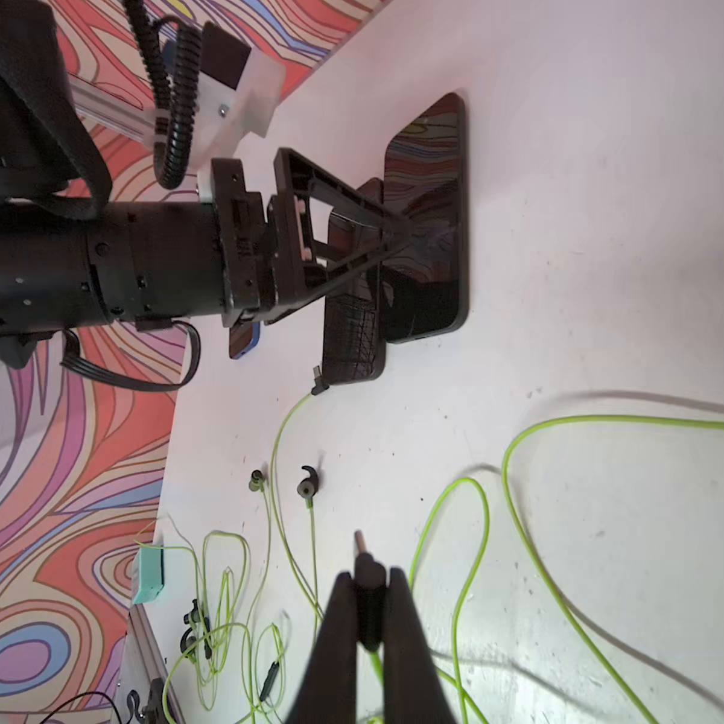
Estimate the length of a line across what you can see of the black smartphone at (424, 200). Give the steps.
True size ≈ 15.6 cm
Edges: (424, 112), (424, 336)
Apparent size = 336 - 112 = 224 px
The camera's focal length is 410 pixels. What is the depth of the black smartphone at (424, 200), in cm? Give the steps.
Depth = focal length * true size / apparent size = 410 * 15.6 / 224 = 28.6 cm
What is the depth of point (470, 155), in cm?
26.0
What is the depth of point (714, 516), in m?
0.146
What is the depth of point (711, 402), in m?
0.151
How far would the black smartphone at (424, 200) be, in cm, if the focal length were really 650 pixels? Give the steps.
Depth = focal length * true size / apparent size = 650 * 15.6 / 224 = 45.3 cm
